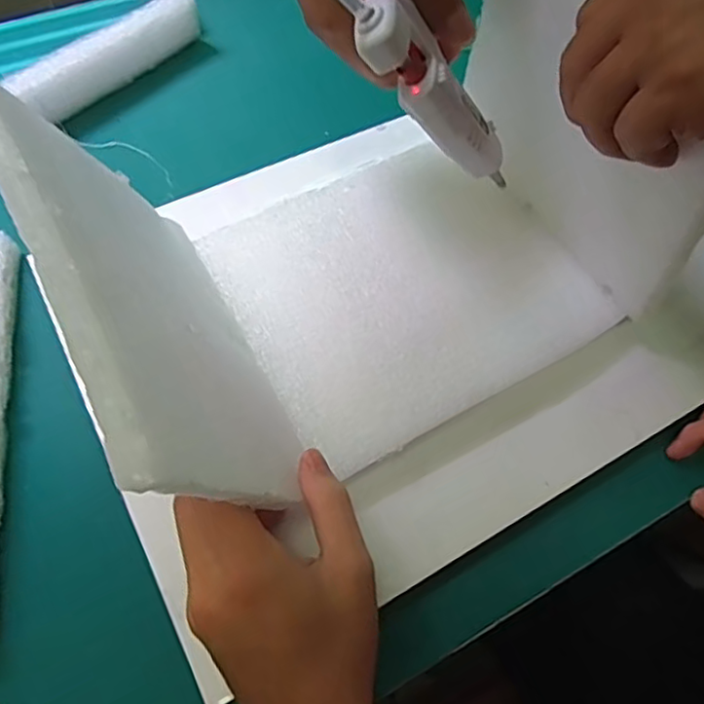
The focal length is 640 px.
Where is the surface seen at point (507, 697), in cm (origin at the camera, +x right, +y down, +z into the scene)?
(14.3, 31.6, 57.6)

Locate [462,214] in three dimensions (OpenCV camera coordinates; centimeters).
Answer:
(7.3, -9.0, 41.6)

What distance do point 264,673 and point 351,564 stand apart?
54 mm

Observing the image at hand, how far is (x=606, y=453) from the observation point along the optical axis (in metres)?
0.36

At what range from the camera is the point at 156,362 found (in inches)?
9.37

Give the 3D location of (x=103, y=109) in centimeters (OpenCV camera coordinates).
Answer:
(-19.3, -19.0, 52.0)

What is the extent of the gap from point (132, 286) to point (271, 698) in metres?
0.17

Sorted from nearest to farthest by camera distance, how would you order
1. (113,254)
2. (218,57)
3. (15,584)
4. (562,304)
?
(113,254), (15,584), (562,304), (218,57)

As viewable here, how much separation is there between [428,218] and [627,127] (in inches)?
6.65

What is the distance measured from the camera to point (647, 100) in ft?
0.80

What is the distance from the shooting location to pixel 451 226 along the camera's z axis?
16.17 inches

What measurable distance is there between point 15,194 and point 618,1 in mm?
246

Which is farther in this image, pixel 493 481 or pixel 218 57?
pixel 218 57

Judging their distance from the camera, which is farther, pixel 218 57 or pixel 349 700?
pixel 218 57

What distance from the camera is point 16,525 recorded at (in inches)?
13.72

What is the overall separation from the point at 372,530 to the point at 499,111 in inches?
10.92

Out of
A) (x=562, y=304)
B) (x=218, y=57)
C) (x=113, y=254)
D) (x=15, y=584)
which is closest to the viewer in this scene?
(x=113, y=254)

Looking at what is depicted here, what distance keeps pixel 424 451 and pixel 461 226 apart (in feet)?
0.51

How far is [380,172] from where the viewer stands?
1.429ft

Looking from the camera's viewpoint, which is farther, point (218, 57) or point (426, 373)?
point (218, 57)

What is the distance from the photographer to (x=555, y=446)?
35.6 centimetres

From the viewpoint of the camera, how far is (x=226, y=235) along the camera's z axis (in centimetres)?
41.0

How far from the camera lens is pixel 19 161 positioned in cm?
24.5
